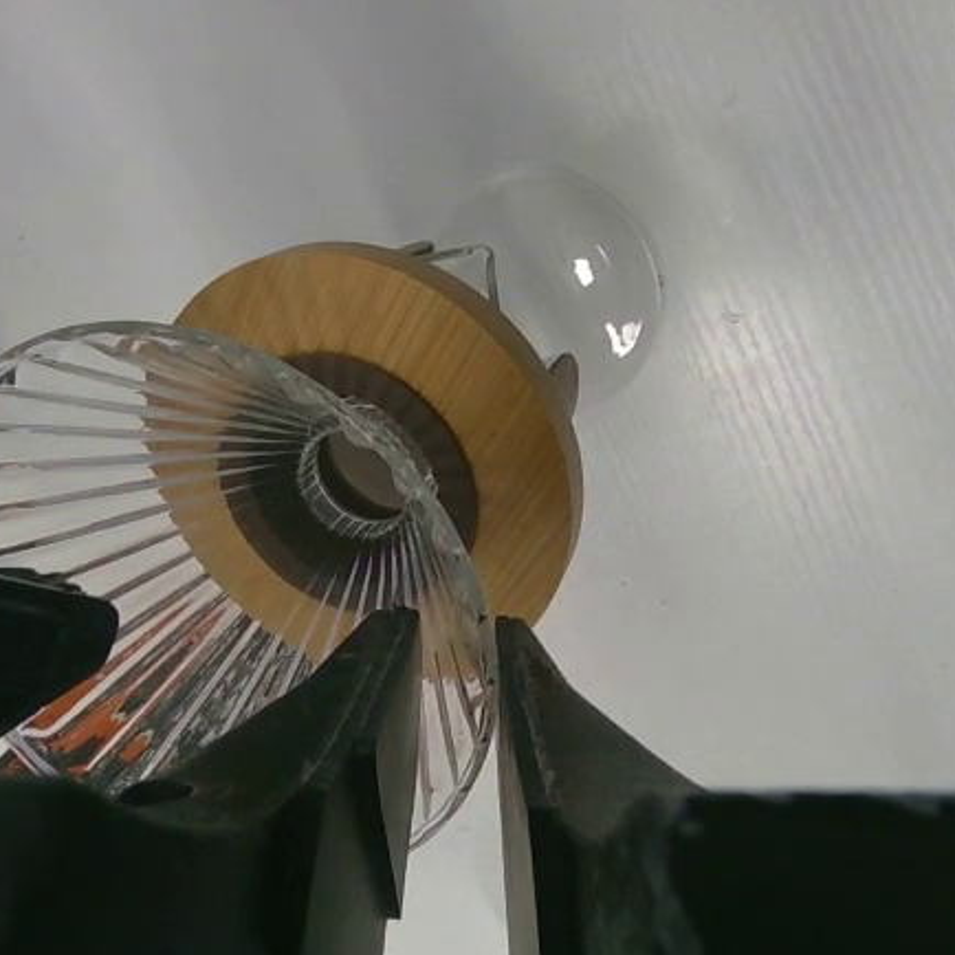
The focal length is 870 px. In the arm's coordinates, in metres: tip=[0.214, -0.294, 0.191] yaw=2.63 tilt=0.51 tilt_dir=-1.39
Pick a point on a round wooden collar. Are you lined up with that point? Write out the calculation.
Round wooden collar: at (379, 306)
Going straight down, the gripper lands at: (517, 539)
Gap right in the image ≈ -0.030 m
Gap up in the image ≈ 0.043 m
Image right, in the arm's axes = (cos(yaw), sin(yaw)) = (cos(2.63), sin(2.63)) = (-0.872, 0.490)
Image up, in the arm's axes = (-sin(yaw), cos(yaw)) = (-0.490, -0.872)
Move = gap right × image right + gap up × image up = -0.030 × (-0.872, 0.490) + 0.043 × (-0.490, -0.872) = (0.005, -0.052) m
Target = tip + move = (0.214, -0.294) + (0.005, -0.052) = (0.219, -0.346) m
Length of the move = √(0.005² + (-0.052)²) = 0.052 m
Lined up (within 0.02 m)? 0.052 ≥ 0.02, so no
